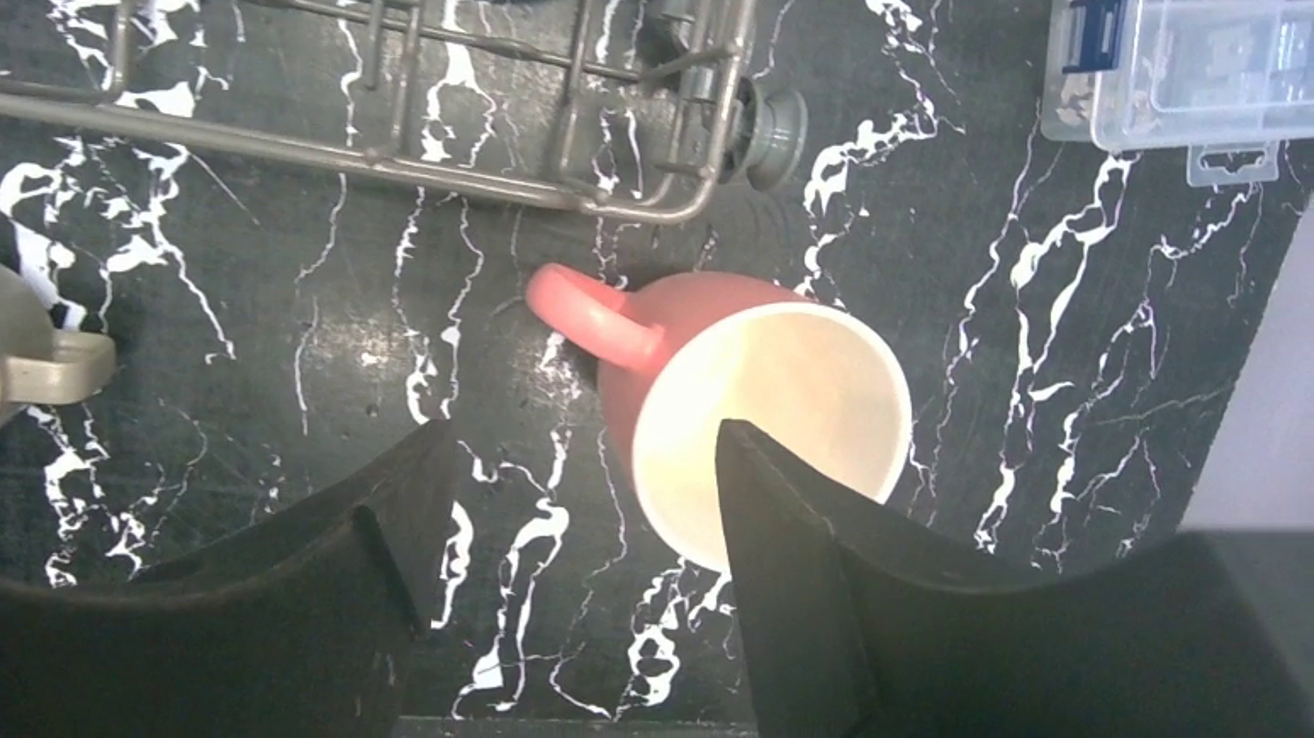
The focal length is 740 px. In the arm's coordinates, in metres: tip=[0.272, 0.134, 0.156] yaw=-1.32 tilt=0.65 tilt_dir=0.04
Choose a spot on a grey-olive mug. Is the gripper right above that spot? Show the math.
Grey-olive mug: at (21, 357)
Spot straight below the gripper: (512, 300)
Offset right in the picture ≈ -0.148 m
Offset up in the picture ≈ -0.002 m
Picture right, in the arm's axes = (cos(yaw), sin(yaw)) = (cos(-1.32), sin(-1.32)) = (0.248, -0.969)
Picture up, in the arm's axes = (-sin(yaw), cos(yaw)) = (0.969, 0.248)
Move = offset right × picture right + offset up × picture up = -0.148 × (0.248, -0.969) + (-0.002) × (0.969, 0.248) = (-0.039, 0.143) m
New position = tip + move = (0.272, 0.134) + (-0.039, 0.143) = (0.233, 0.277) m
Length of the move = √((-0.039)² + 0.143²) = 0.148 m
Lined up (within 0.02 m)? 0.148 ≥ 0.02, so no
